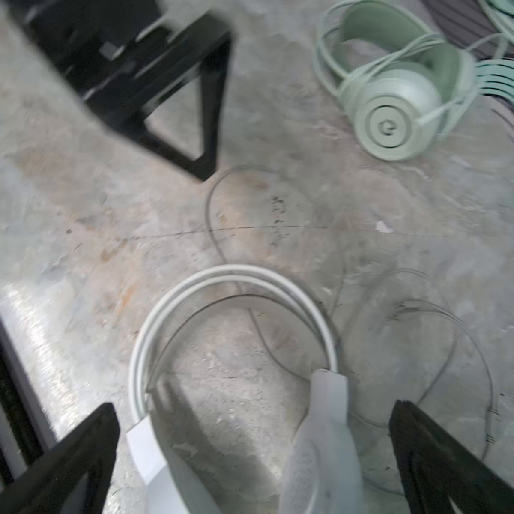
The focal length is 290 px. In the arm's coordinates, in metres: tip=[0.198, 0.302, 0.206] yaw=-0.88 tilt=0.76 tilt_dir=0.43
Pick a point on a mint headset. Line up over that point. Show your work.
Mint headset: pixel (404, 97)
Where the gripper would land: (203, 363)
Error right in the image ≈ 0.195 m
Error up in the image ≈ 0.253 m
Image right, in the arm's axes = (cos(yaw), sin(yaw)) = (cos(-0.88), sin(-0.88)) = (0.637, -0.771)
Image up, in the arm's axes = (-sin(yaw), cos(yaw)) = (0.771, 0.637)
Move = error right * image right + error up * image up = 0.195 * (0.637, -0.771) + 0.253 * (0.771, 0.637) = (0.319, 0.011) m
Goal = tip + move = (0.198, 0.302) + (0.319, 0.011) = (0.517, 0.313) m
Distance to move = sqrt(0.319^2 + 0.011^2) = 0.319 m
Lined up to begin with (within 0.02 m)? 0.319 >= 0.02, so no
